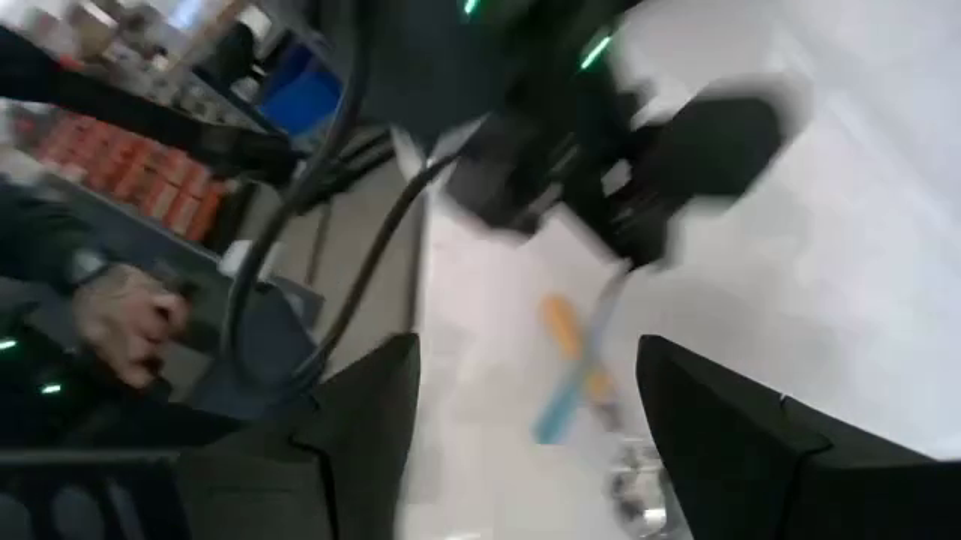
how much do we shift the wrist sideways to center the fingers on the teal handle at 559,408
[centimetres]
3.9 cm to the right

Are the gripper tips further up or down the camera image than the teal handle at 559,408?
up

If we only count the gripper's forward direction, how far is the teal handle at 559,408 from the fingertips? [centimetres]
18.1 cm

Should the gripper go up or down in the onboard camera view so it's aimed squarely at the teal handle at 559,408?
down

